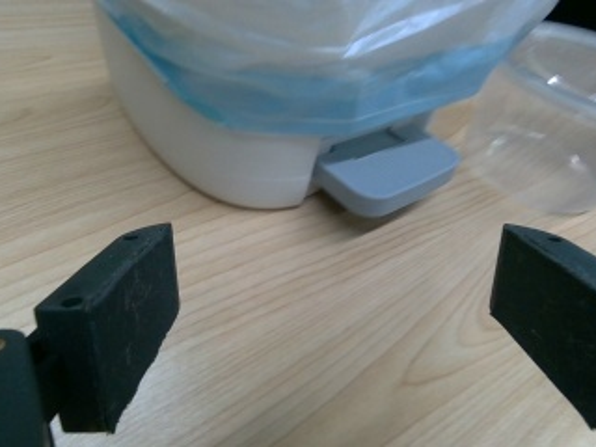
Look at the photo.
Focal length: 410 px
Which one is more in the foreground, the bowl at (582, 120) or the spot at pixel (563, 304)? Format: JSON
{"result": "spot at pixel (563, 304)"}
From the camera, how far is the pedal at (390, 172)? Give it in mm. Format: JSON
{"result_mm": 179}
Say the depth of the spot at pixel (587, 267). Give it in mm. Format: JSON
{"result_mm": 74}
